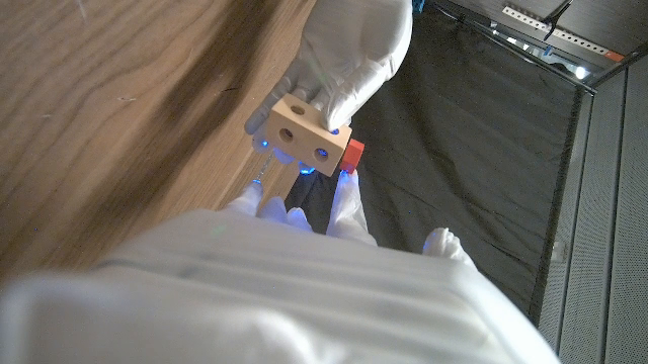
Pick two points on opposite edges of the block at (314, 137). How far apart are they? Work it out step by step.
Real size ≈ 6.8 cm
Opposite edges: (269, 114), (342, 152)
Size in the image = √((342 − 269)² + (152 − 114)²) = 82 px
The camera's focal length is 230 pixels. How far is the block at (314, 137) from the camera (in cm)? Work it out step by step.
Distance = focal length × real size / size in the image = 230 × 6.8 / 82 = 19.1 cm
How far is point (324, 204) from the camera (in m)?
0.70
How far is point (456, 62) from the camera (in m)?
0.88
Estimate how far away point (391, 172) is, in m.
0.75
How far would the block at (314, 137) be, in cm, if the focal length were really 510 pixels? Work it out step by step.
Distance = focal length × real size / size in the image = 510 × 6.8 / 82 = 42.3 cm
